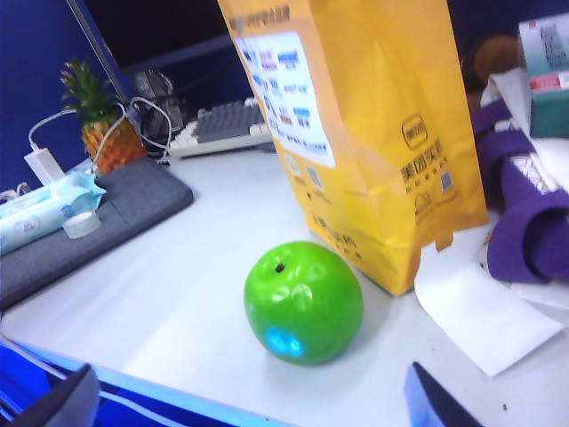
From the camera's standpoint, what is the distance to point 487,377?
235 mm

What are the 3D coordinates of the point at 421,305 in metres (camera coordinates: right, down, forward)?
(0.095, 0.067, 0.292)

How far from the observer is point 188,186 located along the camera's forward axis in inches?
26.27

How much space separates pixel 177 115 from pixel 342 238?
600 mm

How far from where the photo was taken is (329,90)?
0.234 meters

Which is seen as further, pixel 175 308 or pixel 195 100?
pixel 195 100

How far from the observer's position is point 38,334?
0.440m

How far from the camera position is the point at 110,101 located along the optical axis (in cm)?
78.1

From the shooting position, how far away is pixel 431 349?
26.3 centimetres

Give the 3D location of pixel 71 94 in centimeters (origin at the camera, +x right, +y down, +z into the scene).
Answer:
(-40.7, -21.9, 75.9)

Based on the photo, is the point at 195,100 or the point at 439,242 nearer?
the point at 439,242

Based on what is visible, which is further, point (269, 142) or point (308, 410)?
point (269, 142)

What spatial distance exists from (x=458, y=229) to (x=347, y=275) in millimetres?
96

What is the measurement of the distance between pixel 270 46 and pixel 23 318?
43.7 cm

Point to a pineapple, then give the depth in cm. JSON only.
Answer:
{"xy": [98, 125], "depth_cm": 75.6}

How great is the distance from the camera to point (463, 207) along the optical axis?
299 millimetres

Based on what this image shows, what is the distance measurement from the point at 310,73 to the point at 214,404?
0.762ft

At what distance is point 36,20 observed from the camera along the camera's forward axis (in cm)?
85.9

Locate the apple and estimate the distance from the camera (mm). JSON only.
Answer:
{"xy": [303, 302], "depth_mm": 254}
